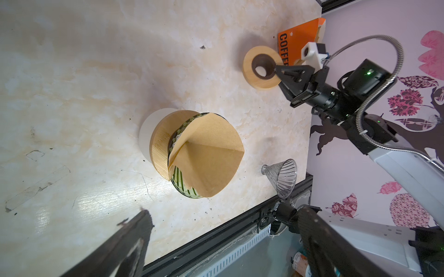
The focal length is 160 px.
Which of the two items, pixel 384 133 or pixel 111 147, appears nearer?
pixel 111 147

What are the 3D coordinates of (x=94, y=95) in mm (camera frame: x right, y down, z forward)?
(-192, -51, 228)

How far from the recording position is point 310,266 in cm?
8.4

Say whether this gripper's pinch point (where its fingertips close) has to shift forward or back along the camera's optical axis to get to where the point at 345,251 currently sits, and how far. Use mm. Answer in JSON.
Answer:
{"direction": "back", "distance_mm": 32}

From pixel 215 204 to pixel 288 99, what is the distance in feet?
1.017

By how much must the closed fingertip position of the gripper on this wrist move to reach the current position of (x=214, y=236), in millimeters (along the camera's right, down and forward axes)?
(-25, 211, 318)

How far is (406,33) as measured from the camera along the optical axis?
52.2cm

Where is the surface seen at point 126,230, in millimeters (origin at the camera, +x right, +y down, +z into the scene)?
(-47, 44, 74)

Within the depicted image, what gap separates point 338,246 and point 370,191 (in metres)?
0.786

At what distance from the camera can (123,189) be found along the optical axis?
0.266 m

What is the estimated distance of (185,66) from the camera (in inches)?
12.19

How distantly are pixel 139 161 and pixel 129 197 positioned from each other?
2.39 inches

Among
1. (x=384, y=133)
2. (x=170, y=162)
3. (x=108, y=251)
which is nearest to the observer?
(x=108, y=251)

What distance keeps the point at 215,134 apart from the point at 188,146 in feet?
0.174

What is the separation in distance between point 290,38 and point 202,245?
1.910 ft

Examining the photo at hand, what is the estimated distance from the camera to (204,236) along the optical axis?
15.37 inches

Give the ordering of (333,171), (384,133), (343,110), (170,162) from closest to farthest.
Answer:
(170,162) → (384,133) → (343,110) → (333,171)

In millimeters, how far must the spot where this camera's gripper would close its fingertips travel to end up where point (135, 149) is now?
236

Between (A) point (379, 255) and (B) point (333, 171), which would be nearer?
(A) point (379, 255)

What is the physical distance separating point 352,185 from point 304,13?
672 millimetres

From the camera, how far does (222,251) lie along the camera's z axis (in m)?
0.429

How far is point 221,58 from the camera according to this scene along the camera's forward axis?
0.361m

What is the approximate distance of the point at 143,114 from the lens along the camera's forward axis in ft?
0.896

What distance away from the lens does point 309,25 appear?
411 mm

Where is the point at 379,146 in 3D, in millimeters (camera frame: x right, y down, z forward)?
(300, 27, 298)

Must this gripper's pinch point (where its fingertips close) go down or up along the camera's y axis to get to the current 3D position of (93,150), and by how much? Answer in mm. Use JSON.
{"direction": "up", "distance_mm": 24}

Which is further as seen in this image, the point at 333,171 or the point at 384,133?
the point at 333,171
